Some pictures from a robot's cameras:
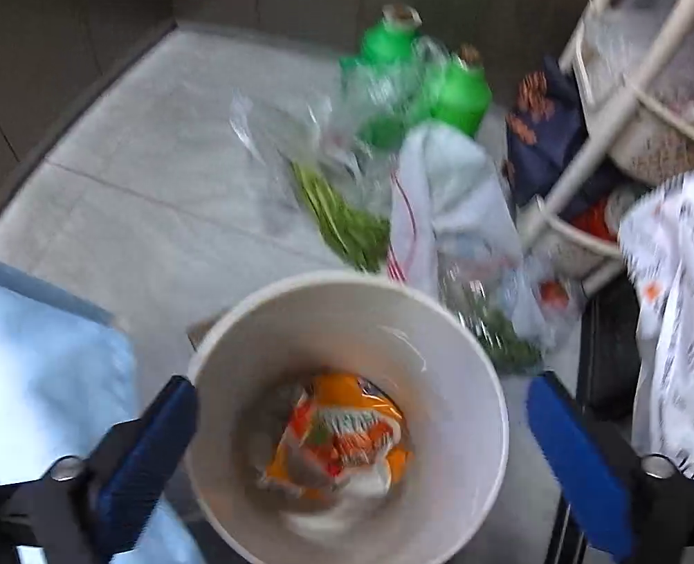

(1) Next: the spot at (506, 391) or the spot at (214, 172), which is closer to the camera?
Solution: The spot at (506, 391)
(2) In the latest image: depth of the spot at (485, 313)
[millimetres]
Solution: 766 mm
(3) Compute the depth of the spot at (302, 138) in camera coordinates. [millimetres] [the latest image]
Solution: 824 mm
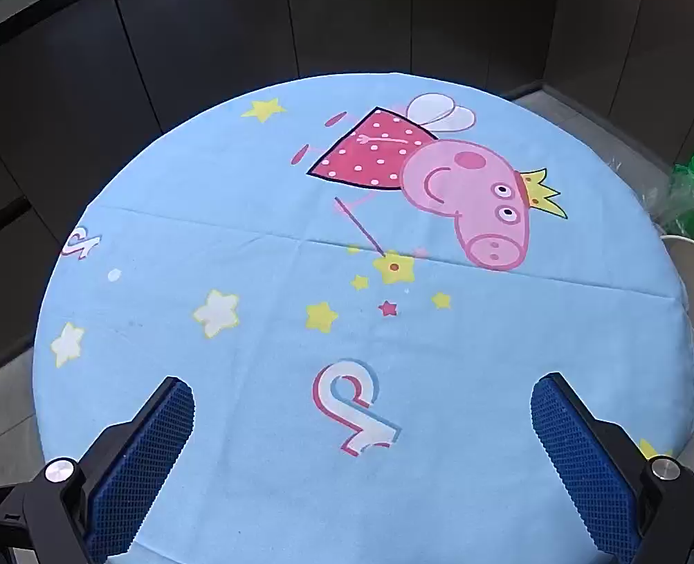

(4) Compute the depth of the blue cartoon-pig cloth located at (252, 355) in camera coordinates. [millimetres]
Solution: 279 mm
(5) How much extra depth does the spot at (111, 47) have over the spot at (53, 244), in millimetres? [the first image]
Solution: 149 mm
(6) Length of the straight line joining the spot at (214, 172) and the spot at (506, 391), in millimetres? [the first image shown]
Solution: 764 mm
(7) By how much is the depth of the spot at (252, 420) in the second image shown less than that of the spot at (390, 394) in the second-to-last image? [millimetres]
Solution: 151 mm
